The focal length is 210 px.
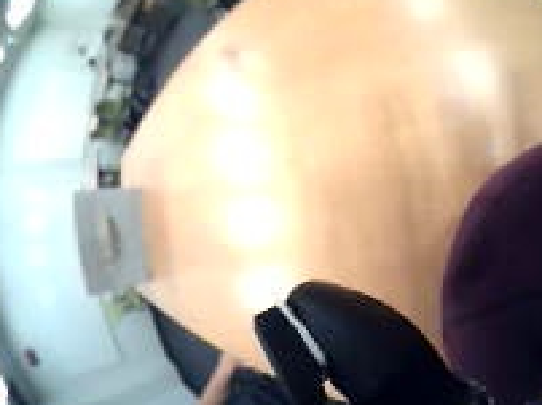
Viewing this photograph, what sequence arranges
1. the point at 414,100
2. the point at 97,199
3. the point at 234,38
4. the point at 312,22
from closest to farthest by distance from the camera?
the point at 414,100 → the point at 312,22 → the point at 234,38 → the point at 97,199

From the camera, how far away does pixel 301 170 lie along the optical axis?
0.16 meters

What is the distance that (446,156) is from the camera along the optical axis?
0.302 feet

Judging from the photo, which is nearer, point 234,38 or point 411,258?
point 411,258

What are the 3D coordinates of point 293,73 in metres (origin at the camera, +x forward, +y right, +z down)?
(0.157, 0.020, -0.110)

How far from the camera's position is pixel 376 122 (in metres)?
0.12

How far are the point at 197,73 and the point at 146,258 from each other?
391 millimetres

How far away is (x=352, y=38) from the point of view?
0.397 ft

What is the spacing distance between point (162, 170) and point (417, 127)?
36.2 centimetres

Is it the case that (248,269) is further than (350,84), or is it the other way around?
(248,269)

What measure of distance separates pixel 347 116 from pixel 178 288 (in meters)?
0.33

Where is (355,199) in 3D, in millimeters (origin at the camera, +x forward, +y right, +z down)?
(130, 55, -1)

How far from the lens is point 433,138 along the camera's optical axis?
0.316ft

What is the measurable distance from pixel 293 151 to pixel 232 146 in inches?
3.08

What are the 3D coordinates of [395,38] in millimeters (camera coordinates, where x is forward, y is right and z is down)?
(102, 86, -110)

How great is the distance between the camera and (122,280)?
0.37 metres

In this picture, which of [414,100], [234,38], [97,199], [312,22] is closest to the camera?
[414,100]

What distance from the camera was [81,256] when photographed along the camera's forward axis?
1.013 feet

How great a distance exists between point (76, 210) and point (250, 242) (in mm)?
376

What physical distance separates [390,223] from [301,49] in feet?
0.51

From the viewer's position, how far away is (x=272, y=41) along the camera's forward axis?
0.562ft

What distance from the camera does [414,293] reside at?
105mm

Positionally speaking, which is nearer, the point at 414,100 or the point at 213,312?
the point at 414,100
